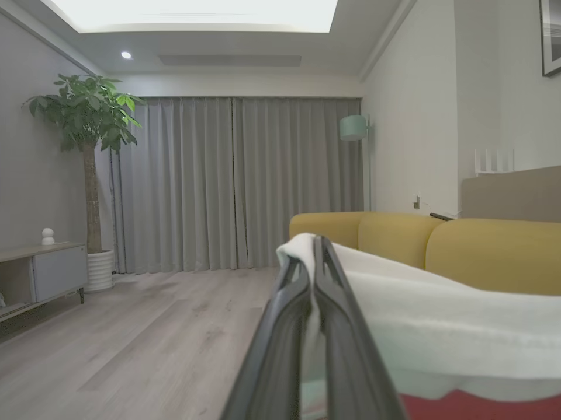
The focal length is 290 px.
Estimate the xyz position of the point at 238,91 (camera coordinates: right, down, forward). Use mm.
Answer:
(-480, -1387, 3444)

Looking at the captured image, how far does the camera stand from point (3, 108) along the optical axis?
218.1 cm

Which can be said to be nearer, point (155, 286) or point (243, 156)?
point (155, 286)

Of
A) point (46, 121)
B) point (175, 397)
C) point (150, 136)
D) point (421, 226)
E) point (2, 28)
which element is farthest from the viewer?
point (150, 136)

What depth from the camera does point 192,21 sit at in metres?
2.586

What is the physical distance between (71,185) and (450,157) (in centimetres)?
320.7

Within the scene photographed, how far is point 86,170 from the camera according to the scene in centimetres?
275.9

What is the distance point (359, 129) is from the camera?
115.55 inches

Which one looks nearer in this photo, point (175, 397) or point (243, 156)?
point (175, 397)

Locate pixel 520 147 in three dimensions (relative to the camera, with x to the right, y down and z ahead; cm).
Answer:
(130.0, -34.3, 142.0)

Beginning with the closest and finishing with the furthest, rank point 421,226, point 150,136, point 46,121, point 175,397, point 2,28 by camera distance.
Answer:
point 175,397, point 421,226, point 2,28, point 46,121, point 150,136

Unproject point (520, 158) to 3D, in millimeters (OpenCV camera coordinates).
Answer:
(1307, -284, 1426)

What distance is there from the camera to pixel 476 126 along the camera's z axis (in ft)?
5.132

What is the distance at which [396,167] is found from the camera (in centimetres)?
248.0

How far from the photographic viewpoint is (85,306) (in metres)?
2.309

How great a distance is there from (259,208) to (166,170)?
115.1cm

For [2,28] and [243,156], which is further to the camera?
[243,156]

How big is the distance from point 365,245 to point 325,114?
74.97 inches

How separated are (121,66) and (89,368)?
3.212 metres

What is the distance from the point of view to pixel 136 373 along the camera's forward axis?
1.334m

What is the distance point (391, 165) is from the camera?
8.506 feet

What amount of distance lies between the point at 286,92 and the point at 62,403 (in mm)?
3307

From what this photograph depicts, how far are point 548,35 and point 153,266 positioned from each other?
3844 millimetres
